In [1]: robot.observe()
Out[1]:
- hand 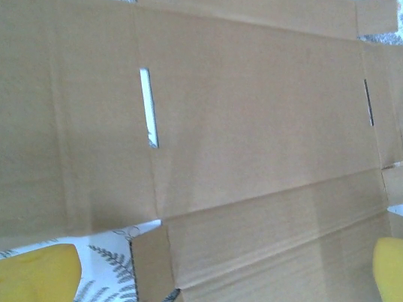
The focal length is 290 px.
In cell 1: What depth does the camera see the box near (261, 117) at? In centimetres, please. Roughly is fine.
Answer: 26 centimetres.
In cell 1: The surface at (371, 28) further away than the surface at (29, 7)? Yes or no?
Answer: Yes.
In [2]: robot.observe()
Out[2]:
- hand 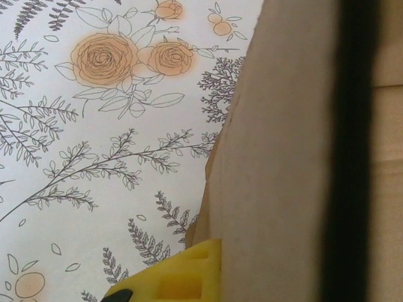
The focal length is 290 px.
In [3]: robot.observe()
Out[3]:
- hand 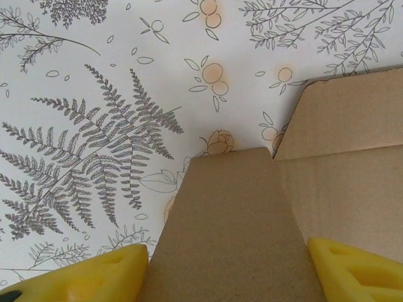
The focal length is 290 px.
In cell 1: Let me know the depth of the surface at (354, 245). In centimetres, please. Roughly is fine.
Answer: 30 centimetres.
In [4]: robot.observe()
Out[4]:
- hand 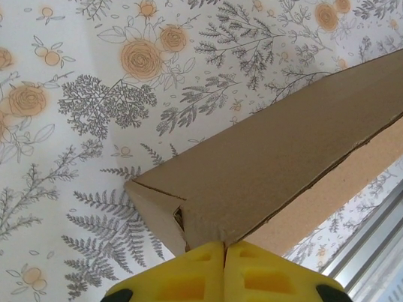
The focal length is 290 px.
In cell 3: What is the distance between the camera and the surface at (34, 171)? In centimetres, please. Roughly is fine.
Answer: 21 centimetres.
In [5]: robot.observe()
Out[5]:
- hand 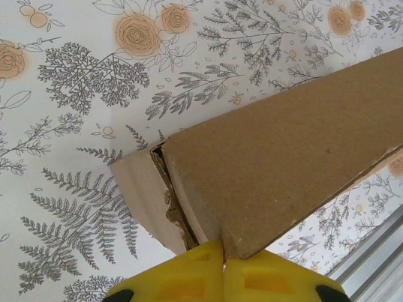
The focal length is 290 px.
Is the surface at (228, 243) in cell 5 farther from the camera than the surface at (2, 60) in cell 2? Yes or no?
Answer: No.
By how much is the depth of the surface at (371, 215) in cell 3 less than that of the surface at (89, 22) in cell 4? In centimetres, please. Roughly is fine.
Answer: 9 centimetres.
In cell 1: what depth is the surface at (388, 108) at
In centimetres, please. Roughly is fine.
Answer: 36 centimetres.
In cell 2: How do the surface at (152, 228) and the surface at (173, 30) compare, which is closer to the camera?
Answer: The surface at (152, 228).
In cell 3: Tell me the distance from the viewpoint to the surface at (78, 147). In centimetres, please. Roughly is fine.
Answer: 20 centimetres.
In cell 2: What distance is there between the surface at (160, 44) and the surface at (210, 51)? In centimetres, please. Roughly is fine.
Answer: 3 centimetres.
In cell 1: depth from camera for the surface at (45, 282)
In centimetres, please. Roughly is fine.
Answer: 8 centimetres.
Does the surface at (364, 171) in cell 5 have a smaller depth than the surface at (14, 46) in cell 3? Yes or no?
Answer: Yes.
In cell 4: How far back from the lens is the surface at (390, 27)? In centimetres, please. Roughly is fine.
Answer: 42 centimetres.
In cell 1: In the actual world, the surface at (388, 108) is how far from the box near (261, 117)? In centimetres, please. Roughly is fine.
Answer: 22 centimetres.
